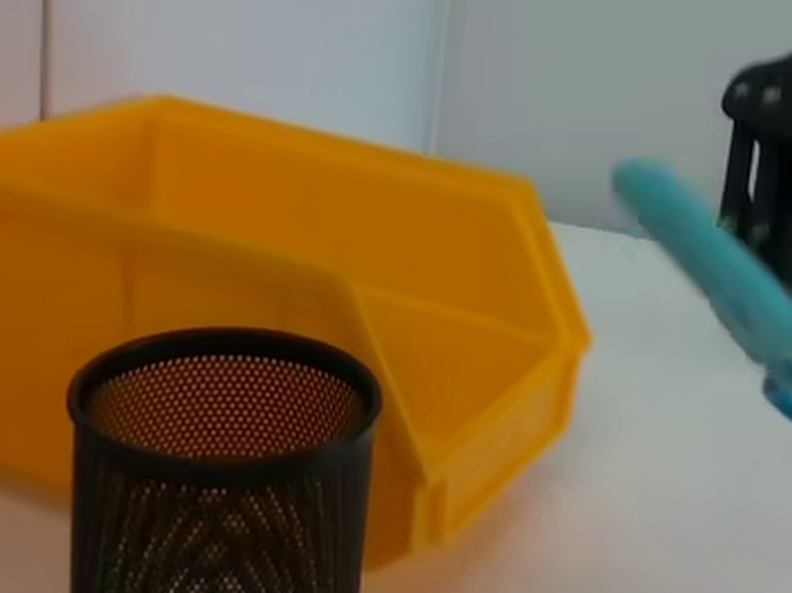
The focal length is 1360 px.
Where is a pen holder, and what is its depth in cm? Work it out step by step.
Pixel: (219, 549)
Edge pixels: (72, 527), (364, 527)
Size in pixels = 364 - 72 = 292 px
Actual size ≈ 7.5 cm
Depth = focal length · actual size / size in pixels = 1360 · 7.5 / 292 = 34.9 cm
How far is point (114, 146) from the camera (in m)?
0.570
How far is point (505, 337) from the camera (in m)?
0.541
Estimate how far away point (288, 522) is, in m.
0.345
